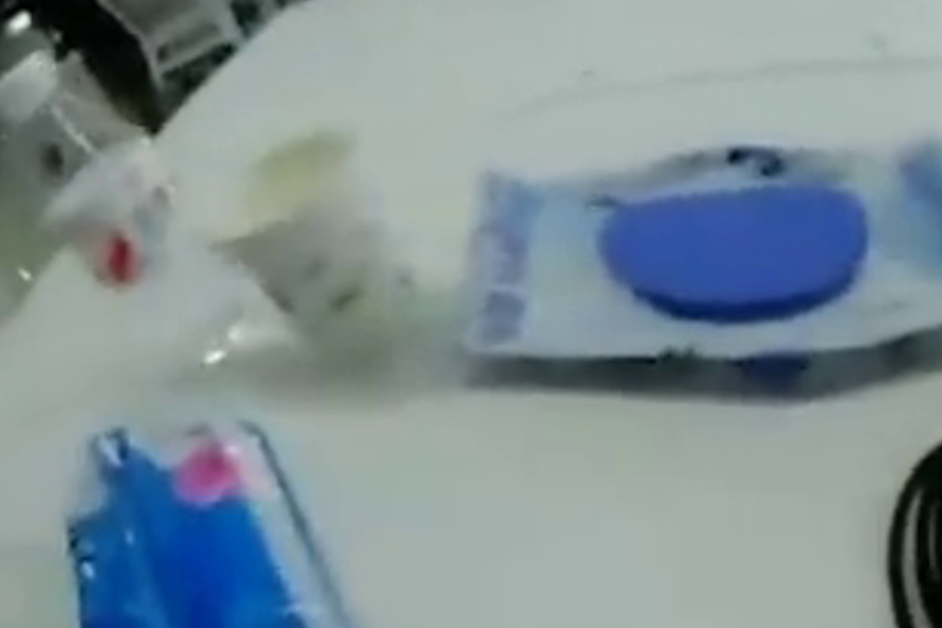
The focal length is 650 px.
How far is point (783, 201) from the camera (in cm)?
21.1
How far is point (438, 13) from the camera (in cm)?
55.6
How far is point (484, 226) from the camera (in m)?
0.25
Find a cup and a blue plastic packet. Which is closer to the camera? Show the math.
Cup: at (303, 235), depth ≈ 22.0 cm
Blue plastic packet: at (213, 623), depth ≈ 19.2 cm
Compare the depths: 19.2 < 22.0
Closer: blue plastic packet
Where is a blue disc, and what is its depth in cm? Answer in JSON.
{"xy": [768, 250], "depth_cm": 20.0}
